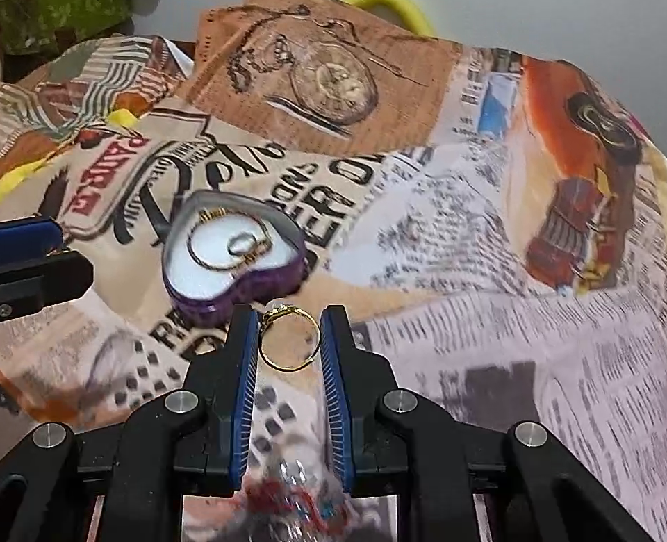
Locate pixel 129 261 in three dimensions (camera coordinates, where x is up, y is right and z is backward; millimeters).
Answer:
(4, -157, -307)

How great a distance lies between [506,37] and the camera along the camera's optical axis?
1.15m

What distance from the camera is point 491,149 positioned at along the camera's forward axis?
43.9 cm

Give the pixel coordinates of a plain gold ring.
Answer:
(289, 339)

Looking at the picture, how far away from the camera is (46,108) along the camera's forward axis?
768 mm

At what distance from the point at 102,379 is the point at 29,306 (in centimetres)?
14.3

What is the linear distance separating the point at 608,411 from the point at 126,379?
0.32m

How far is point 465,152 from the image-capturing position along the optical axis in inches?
16.82

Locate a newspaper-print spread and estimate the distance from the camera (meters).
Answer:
(504, 311), 0.279 meters

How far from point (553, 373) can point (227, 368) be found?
0.24 metres

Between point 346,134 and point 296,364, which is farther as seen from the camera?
point 346,134

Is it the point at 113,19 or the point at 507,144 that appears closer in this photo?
the point at 507,144

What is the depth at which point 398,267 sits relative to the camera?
1.048ft

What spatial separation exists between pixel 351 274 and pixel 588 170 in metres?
0.39

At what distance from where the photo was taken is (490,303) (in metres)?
0.28

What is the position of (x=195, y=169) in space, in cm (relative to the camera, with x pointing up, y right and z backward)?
(9.1, -12.5, -36.9)

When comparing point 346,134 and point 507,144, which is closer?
point 507,144

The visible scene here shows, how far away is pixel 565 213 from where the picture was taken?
0.42 m

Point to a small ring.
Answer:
(226,245)

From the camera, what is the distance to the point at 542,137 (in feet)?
1.80
